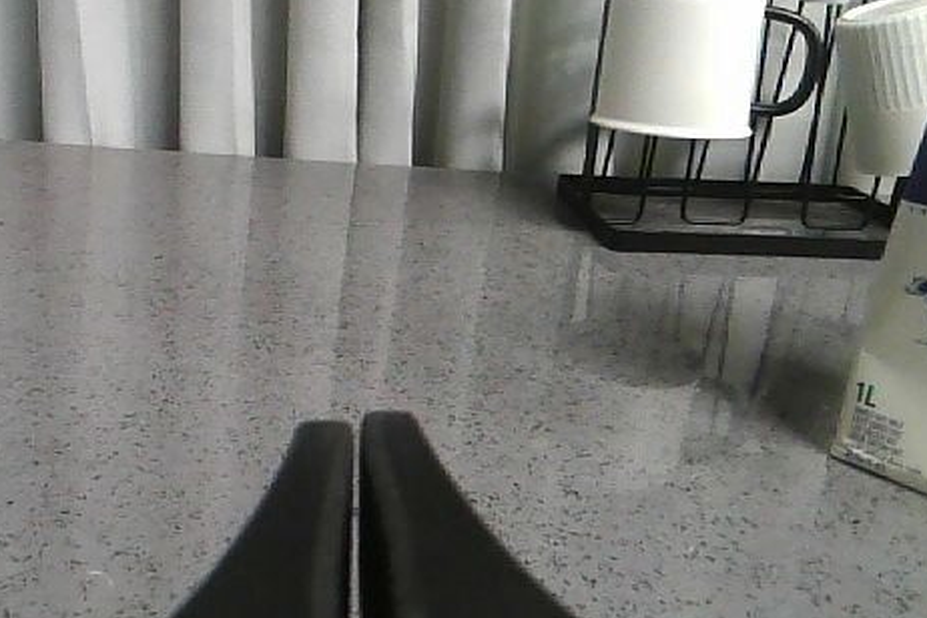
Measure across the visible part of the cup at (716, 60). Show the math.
True span ≈ 13.0 cm
Edges: (603, 52), (819, 68)
Apparent span = √((819 − 603)² + (68 − 52)²) = 217 px
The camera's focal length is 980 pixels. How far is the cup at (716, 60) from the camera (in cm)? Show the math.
Distance from the camera = focal length × true span ÷ apparent span = 980 × 13.0 ÷ 217 = 58.7 cm
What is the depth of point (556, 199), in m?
0.711
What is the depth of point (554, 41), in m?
0.778
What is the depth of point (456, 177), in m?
0.753
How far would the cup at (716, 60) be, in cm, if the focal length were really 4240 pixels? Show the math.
Distance from the camera = focal length × true span ÷ apparent span = 4240 × 13.0 ÷ 217 = 254.0 cm
